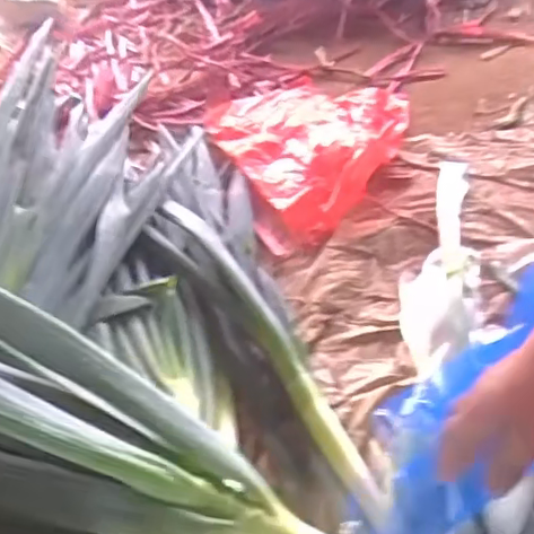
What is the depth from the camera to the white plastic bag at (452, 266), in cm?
85.0
